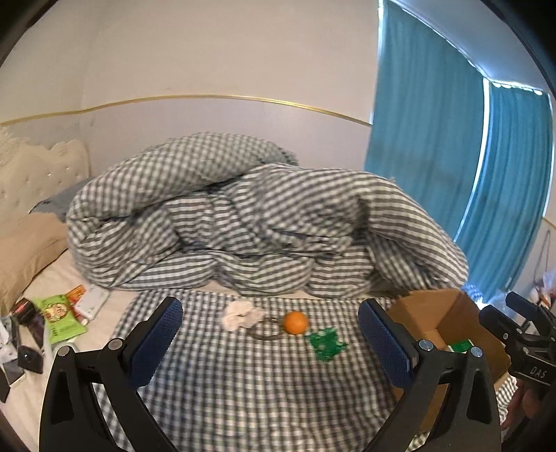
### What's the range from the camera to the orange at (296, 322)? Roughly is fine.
44 cm

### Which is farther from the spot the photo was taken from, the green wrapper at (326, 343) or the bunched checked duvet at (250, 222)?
the bunched checked duvet

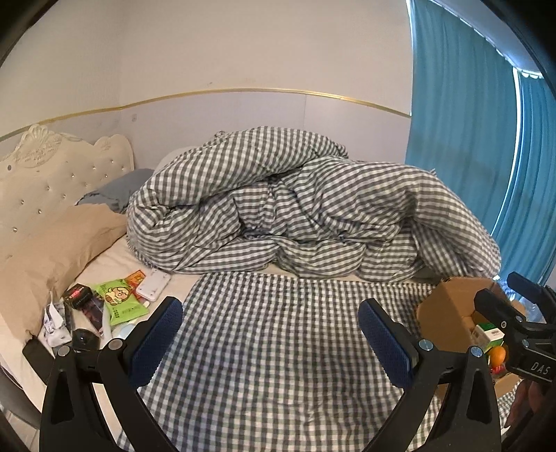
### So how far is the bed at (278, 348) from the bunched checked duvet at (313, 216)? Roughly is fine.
33 cm

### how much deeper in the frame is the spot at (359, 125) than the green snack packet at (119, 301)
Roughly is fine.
72 cm

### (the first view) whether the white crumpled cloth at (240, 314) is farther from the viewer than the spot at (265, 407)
yes

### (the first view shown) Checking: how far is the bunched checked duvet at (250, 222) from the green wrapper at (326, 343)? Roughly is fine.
32 cm

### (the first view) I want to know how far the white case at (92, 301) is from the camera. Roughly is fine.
38 cm

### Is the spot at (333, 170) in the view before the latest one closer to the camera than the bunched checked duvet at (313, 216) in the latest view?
yes

